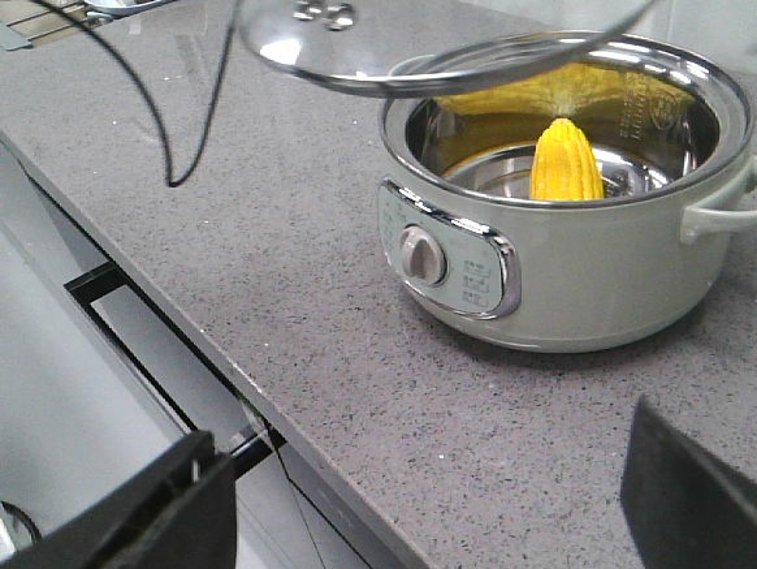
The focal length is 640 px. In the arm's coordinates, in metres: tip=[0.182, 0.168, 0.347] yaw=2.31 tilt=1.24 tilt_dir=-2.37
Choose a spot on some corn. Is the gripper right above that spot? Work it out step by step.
Corn: pixel (565, 172)
Spot straight below the gripper: below the picture
Error right in the picture ≈ 0.089 m
Error up in the picture ≈ 0.323 m
Picture right, in the arm's axes = (cos(yaw), sin(yaw)) = (cos(2.31), sin(2.31)) = (-0.674, 0.739)
Picture up, in the arm's axes = (-sin(yaw), cos(yaw)) = (-0.739, -0.674)
Move = error right × picture right + error up × picture up = 0.089 × (-0.674, 0.739) + 0.323 × (-0.739, -0.674) = (-0.299, -0.152) m
Goal = tip + move = (0.182, 0.168) + (-0.299, -0.152) = (-0.117, 0.016) m
Distance to move = √((-0.299)² + (-0.152)²) = 0.335 m
Lined up (within 0.02 m)? 0.335 ≥ 0.02, so no
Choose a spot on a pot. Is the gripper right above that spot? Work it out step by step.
Pot: pixel (518, 272)
Spot straight below the gripper: below the picture
Error right in the picture ≈ 0.046 m
Error up in the picture ≈ 0.224 m
Picture right, in the arm's axes = (cos(yaw), sin(yaw)) = (cos(2.31), sin(2.31)) = (-0.674, 0.739)
Picture up, in the arm's axes = (-sin(yaw), cos(yaw)) = (-0.739, -0.674)
Move = error right × picture right + error up × picture up = 0.046 × (-0.674, 0.739) + 0.224 × (-0.739, -0.674) = (-0.197, -0.117) m
Goal = tip + move = (0.182, 0.168) + (-0.197, -0.117) = (-0.015, 0.051) m
Distance to move = √((-0.197)² + (-0.117)²) = 0.229 m
Lined up (within 0.02 m)? 0.229 ≥ 0.02, so no
